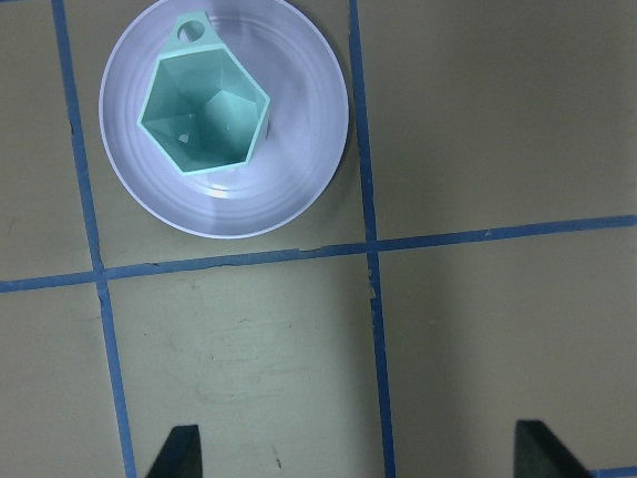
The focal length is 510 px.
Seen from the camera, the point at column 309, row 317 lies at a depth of 18.3 inches.
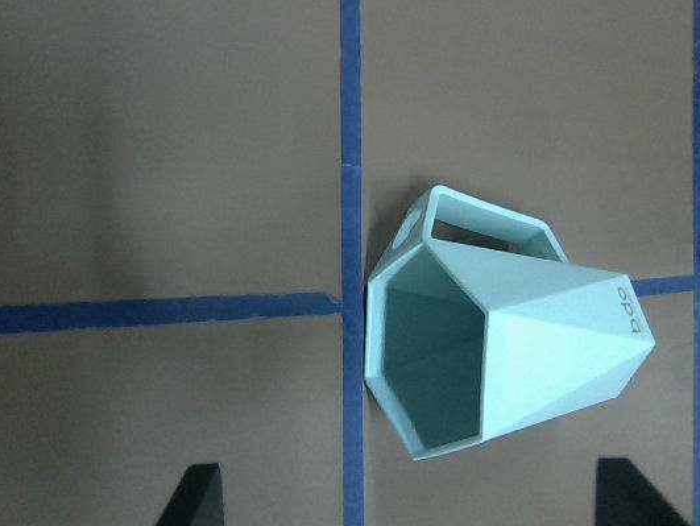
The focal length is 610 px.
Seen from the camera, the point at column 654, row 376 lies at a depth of 14.2 inches.
